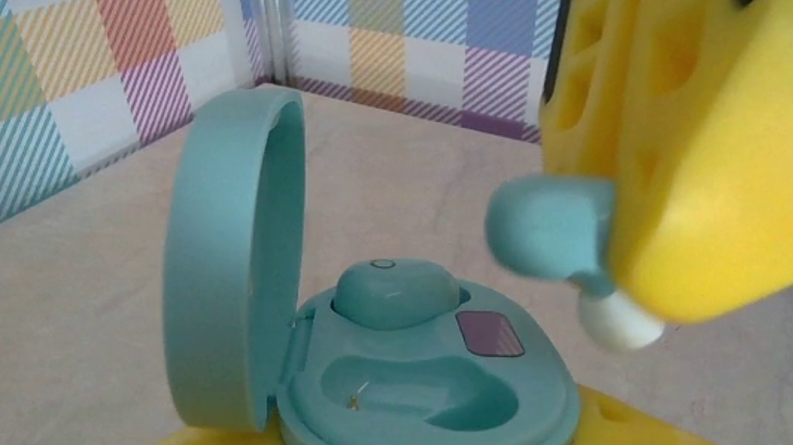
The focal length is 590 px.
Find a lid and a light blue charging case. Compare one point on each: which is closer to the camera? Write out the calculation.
Lid: pixel (234, 228), depth ≈ 5.2 cm
Light blue charging case: pixel (424, 398), depth ≈ 7.6 cm
Compare the depths: 5.2 < 7.6
Closer: lid
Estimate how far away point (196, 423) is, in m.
0.060
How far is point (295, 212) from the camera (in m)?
0.104
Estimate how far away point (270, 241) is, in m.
0.093
